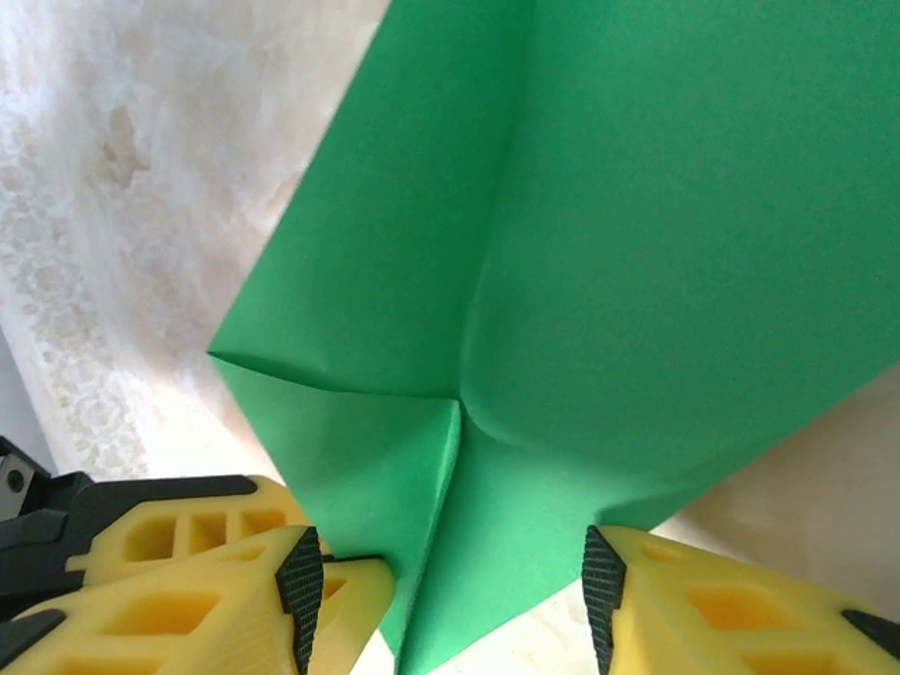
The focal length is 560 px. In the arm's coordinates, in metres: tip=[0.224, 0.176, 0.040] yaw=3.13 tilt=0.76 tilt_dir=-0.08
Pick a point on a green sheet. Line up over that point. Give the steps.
Green sheet: at (580, 259)
Going straight down, the gripper lands at: (521, 499)
Offset right in the image ≈ 0.004 m
Offset up in the image ≈ 0.047 m
Image right, in the arm's axes = (cos(yaw), sin(yaw)) = (cos(3.13), sin(3.13)) = (-1.000, 0.012)
Image up, in the arm's axes = (-sin(yaw), cos(yaw)) = (-0.012, -1.000)
Move = offset right × image right + offset up × image up = 0.004 × (-1.000, 0.012) + 0.047 × (-0.012, -1.000) = (-0.005, -0.047) m
New position = tip + move = (0.224, 0.176) + (-0.005, -0.047) = (0.219, 0.129) m
Length of the move = √((-0.005)² + (-0.047)²) = 0.047 m
Lined up to begin with (within 0.02 m)? 0.047 ≥ 0.02, so no
